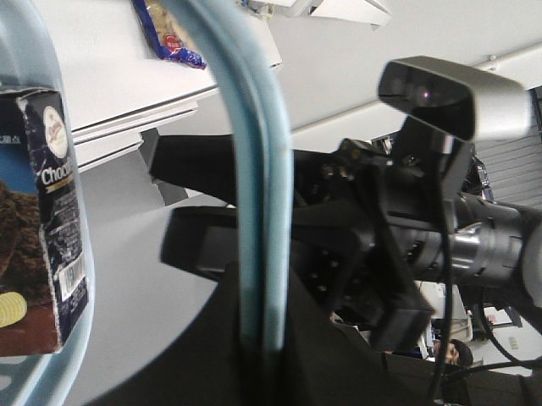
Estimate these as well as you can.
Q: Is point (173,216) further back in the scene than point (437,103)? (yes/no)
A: no
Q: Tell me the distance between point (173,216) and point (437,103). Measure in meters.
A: around 0.134 metres
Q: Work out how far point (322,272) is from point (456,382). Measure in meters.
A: around 0.352 metres
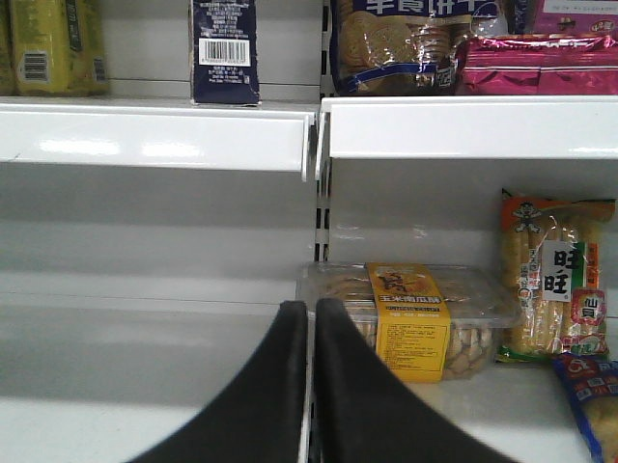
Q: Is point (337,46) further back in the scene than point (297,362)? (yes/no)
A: yes
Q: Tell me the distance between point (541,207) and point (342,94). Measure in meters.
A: around 0.274 metres
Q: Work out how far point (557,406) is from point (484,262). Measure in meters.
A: around 0.193 metres
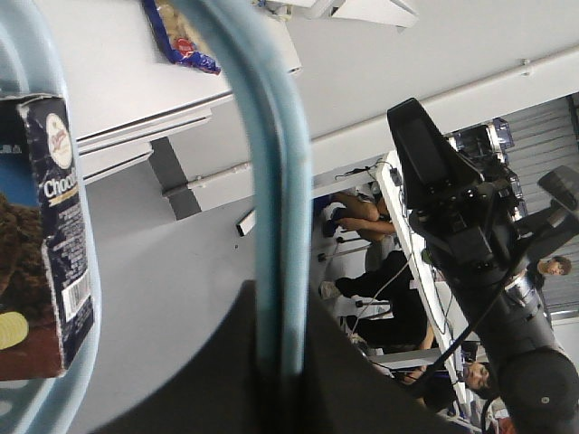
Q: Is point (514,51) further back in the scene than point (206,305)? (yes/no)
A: no
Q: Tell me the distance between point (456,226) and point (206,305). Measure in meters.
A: around 1.404 metres
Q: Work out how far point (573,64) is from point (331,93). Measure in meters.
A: around 0.600 metres
